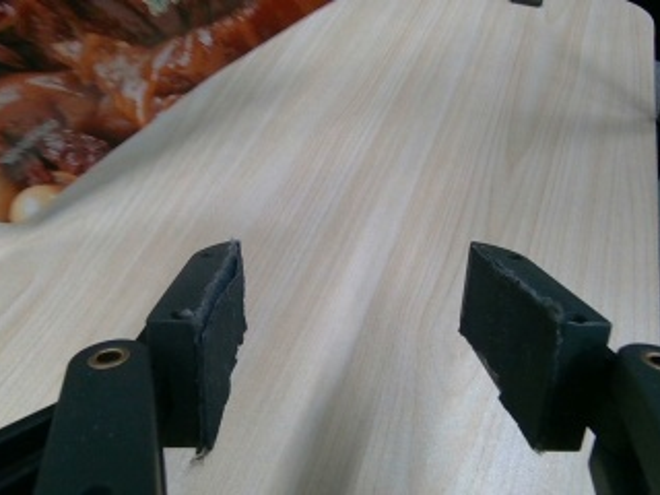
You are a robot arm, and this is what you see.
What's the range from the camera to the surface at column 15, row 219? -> 17.9 centimeters.
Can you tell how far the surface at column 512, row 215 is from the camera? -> 19.8 centimeters.
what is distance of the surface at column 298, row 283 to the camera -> 17.4 centimeters.
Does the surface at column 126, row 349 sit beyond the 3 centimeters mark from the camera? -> Yes.
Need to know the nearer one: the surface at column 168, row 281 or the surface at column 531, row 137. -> The surface at column 168, row 281.
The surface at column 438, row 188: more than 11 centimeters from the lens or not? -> Yes.
